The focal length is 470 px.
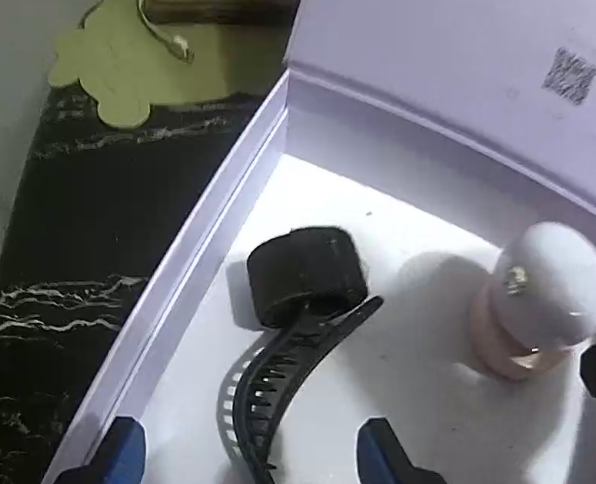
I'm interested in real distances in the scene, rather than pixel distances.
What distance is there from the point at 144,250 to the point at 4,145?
15.02 inches

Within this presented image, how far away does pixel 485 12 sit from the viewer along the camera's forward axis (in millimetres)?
162

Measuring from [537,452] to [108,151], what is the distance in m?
0.264

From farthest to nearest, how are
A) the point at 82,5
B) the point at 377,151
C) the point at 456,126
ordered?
1. the point at 82,5
2. the point at 377,151
3. the point at 456,126

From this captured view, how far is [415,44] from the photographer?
0.177 metres

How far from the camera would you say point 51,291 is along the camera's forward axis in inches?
7.75

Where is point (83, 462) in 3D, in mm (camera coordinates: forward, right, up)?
(124, -66, -67)

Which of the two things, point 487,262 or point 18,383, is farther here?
point 487,262

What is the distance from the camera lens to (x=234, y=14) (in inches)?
11.30

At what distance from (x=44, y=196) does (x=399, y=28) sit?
18.9 cm

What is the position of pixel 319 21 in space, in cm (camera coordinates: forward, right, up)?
(18.3, 1.1, 9.2)

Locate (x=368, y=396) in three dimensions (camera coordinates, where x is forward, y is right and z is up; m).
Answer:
(0.188, 0.030, -0.063)

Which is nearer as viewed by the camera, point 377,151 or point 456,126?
point 456,126

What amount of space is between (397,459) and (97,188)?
19.9cm

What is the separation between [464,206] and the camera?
0.220 m

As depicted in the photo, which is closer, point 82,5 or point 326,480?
point 326,480

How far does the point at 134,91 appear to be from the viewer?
258 millimetres

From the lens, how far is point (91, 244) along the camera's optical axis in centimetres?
21.0

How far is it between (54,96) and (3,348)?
16.1cm

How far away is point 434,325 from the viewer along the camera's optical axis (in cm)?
20.6

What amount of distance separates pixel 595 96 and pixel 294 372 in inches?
6.57

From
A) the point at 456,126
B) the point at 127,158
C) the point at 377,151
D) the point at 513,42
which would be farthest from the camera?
the point at 127,158

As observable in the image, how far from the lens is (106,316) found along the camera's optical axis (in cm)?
19.4
